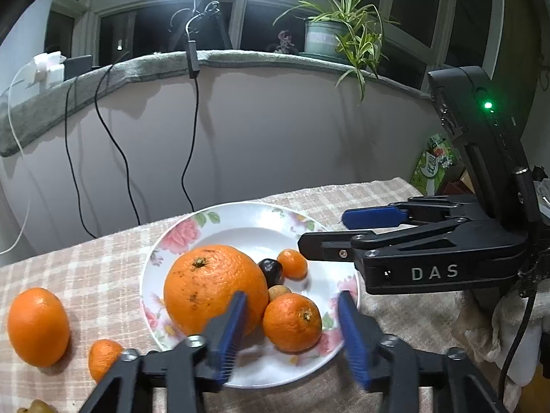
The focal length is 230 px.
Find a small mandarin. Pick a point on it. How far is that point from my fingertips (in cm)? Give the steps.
Where the fingertips would meet: pixel (292, 297), depth ≈ 13.1 cm
Small mandarin: pixel (292, 322), depth ≈ 13.3 cm
Ahead = object depth - fingertip depth = 13.3 - 13.1 = 0.2 cm
Right of the fingertips ≈ 0.0 cm
Down from the fingertips ≈ 1.7 cm
Total distance = √(ahead² + right² + down²) = √(0.2² + 0.0² + 1.7²) = 1.7 cm
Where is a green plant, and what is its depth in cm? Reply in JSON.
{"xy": [361, 46], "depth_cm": 28.2}
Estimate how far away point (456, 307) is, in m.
0.21
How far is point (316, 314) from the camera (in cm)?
14.2
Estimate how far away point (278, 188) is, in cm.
54.3
